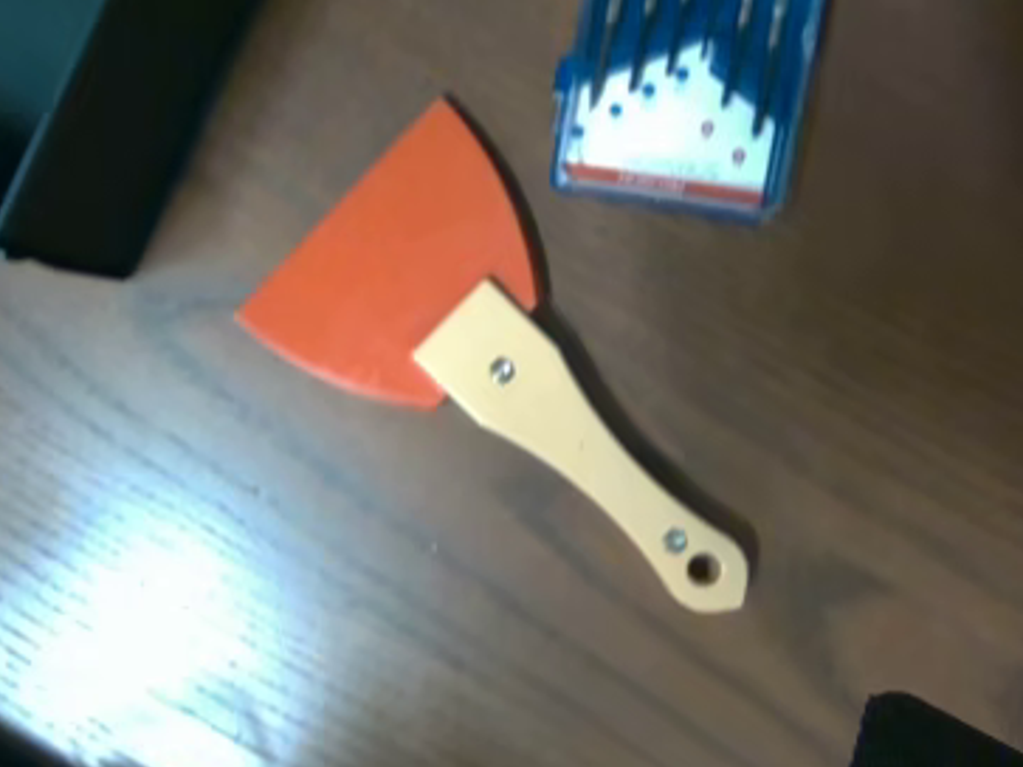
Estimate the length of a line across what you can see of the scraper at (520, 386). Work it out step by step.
Real size ≈ 17.8 cm
Endpoints: (341, 207), (738, 604)
Size in pixels = √((738 - 341)² + (604 - 207)²) = 561 px
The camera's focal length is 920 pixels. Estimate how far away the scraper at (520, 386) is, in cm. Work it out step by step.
Distance from the camera = focal length × real size / size in pixels = 920 × 17.8 / 561 = 29.2 cm
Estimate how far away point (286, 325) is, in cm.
30.0
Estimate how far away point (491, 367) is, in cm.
28.8
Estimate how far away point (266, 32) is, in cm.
30.0
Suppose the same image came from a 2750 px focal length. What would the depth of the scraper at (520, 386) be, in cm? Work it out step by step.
Distance from the camera = focal length × real size / size in pixels = 2750 × 17.8 / 561 = 87.3 cm
